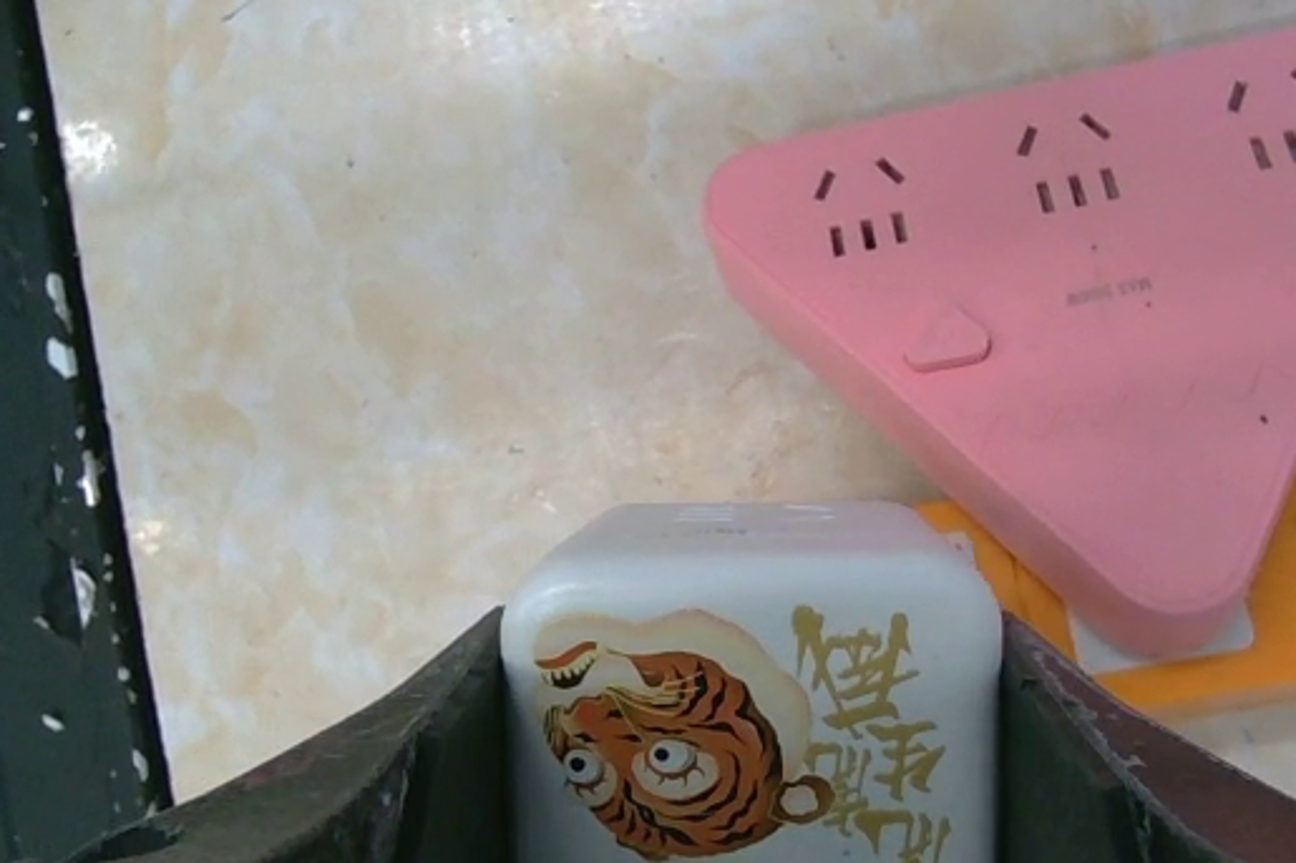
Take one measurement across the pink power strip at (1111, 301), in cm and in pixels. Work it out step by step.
Physical size: about 11.7 cm
Edge pixels: (1063, 79), (1188, 650)
Size in pixels = sqrt((1188 - 1063)^2 + (650 - 79)^2) = 585 px
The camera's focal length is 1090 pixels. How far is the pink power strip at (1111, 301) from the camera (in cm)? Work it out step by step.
Depth = focal length * physical size / size in pixels = 1090 * 11.7 / 585 = 21.8 cm
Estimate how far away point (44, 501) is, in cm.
28.2
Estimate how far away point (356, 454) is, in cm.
27.3
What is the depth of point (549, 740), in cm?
11.9
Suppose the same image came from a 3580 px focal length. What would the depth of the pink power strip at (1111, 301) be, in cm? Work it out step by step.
Depth = focal length * physical size / size in pixels = 3580 * 11.7 / 585 = 71.6 cm
